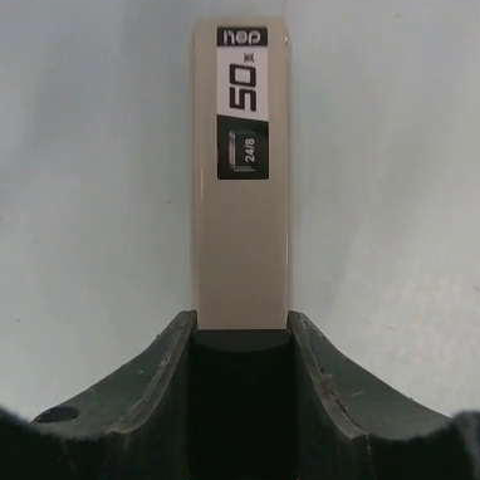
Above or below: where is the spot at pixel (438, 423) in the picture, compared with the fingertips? below
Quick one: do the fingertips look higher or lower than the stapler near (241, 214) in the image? lower
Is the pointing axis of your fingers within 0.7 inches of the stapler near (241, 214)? no
